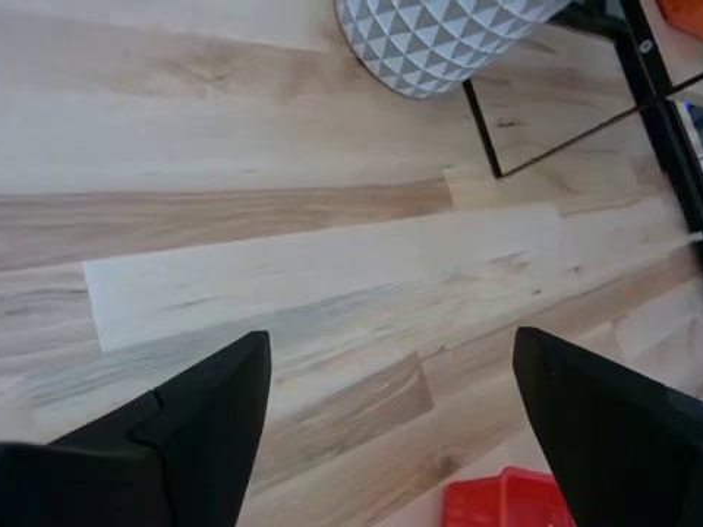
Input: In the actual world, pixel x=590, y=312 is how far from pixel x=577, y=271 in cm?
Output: 4 centimeters.
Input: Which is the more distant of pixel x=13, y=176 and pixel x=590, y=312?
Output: Pixel x=590, y=312.
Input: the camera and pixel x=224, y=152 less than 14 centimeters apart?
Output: No.
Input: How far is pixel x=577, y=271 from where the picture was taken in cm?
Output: 47 centimeters.
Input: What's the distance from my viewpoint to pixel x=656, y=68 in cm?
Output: 32 centimeters.
